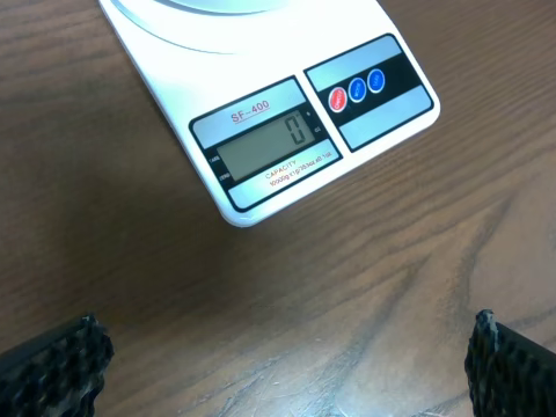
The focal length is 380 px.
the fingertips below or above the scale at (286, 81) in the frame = below
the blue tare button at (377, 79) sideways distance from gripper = right: 5 centimeters
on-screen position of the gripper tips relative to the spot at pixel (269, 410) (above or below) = above
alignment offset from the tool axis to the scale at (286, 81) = left: 0 centimeters and up: 4 centimeters
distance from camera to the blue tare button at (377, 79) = 22 centimeters
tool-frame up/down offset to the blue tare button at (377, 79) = up: 4 centimeters
